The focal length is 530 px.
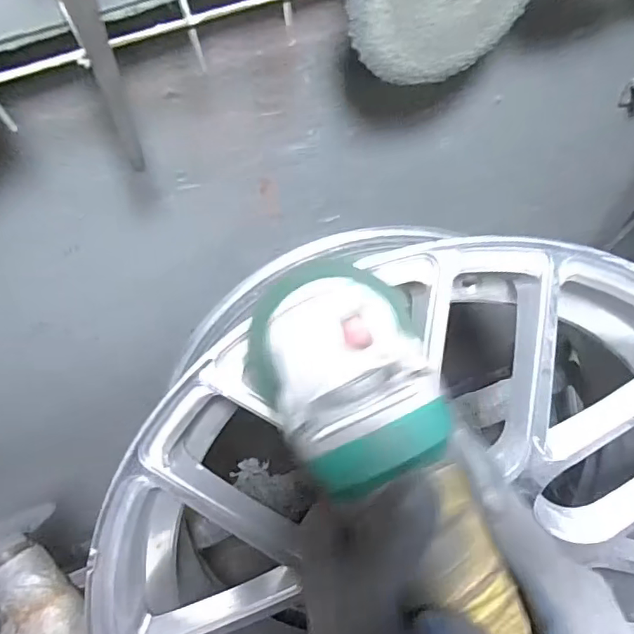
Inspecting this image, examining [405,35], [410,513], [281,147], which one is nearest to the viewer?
[410,513]

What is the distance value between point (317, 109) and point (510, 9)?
0.526 feet

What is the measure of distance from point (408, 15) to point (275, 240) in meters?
0.28

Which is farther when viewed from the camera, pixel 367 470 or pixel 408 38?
pixel 408 38

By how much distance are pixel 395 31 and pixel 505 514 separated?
0.29 meters

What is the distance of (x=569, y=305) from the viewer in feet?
1.23

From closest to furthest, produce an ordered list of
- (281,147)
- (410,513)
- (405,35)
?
(410,513)
(405,35)
(281,147)

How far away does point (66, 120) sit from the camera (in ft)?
1.27

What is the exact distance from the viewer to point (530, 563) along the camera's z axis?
0.686 ft

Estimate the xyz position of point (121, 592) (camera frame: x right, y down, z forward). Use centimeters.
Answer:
(-12.8, 18.7, 34.2)

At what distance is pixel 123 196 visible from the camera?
1.511 ft

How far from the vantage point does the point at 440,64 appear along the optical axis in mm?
378

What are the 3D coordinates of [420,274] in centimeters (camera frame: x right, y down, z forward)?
(6.6, -2.1, 32.6)

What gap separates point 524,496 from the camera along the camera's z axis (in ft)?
1.22

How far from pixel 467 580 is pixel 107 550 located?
236 millimetres

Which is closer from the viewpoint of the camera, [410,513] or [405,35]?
[410,513]

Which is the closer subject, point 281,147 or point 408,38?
point 408,38

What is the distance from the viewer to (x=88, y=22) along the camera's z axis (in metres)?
0.29

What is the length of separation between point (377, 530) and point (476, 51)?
0.33 metres

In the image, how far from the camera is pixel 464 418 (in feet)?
2.03

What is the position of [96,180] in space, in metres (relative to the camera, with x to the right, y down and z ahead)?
(-0.161, -0.095, 0.437)

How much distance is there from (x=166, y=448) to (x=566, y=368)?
48.5 cm

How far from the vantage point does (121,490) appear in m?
0.32
